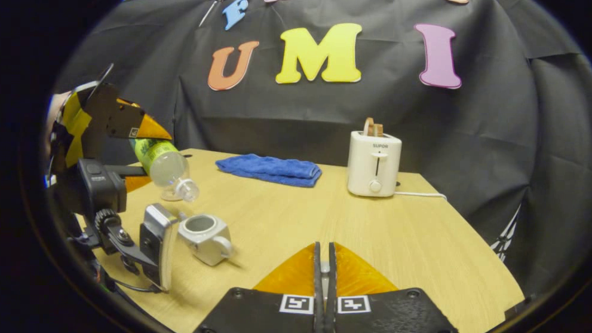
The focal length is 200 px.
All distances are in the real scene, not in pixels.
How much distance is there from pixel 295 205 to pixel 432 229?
0.299 meters

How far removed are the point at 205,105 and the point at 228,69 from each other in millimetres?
246

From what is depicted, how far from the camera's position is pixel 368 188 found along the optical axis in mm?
439

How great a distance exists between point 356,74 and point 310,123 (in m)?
0.268

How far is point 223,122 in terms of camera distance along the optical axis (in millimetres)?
860

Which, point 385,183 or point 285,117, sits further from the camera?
point 285,117

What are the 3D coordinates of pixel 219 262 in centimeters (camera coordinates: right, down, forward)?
(-11.4, 15.1, 22.1)

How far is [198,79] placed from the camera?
0.873 m

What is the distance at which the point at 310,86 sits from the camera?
65.9 cm

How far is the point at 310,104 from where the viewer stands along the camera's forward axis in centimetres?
67.6

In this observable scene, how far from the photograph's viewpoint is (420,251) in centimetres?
22.3

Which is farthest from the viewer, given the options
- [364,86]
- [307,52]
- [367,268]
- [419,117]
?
[307,52]

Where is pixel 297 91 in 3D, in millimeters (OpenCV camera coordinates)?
(-2, -326, 685)

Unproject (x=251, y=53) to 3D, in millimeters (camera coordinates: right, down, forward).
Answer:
(-239, -601, 740)

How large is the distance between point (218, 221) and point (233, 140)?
696mm

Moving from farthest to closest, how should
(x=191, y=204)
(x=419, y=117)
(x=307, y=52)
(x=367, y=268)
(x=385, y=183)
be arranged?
1. (x=307, y=52)
2. (x=419, y=117)
3. (x=385, y=183)
4. (x=191, y=204)
5. (x=367, y=268)

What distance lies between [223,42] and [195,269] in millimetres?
1155

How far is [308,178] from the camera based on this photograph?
1.811ft

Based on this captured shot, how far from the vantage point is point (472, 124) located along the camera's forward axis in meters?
0.418

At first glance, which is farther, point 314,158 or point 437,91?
point 314,158

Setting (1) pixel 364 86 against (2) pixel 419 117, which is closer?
(2) pixel 419 117

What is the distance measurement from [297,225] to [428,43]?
2.412 feet

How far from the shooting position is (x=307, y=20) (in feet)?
1.915
